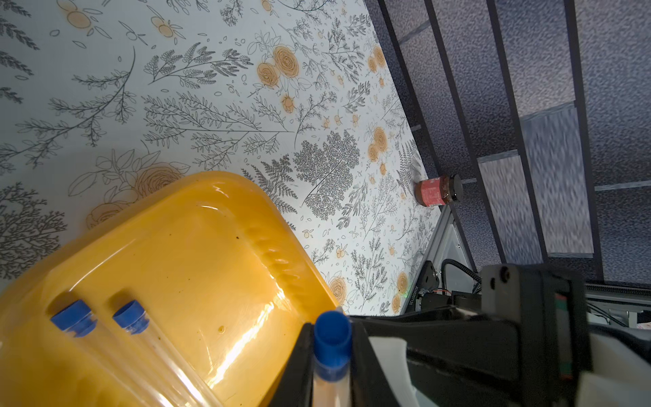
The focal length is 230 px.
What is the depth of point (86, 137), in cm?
16.9
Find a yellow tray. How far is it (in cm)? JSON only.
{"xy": [200, 250], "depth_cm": 20.9}
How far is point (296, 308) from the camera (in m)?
0.272
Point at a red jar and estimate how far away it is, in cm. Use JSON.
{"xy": [437, 191], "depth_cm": 47.4}
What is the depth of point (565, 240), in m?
0.543
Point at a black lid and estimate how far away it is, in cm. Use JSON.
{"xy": [455, 180], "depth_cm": 46.2}
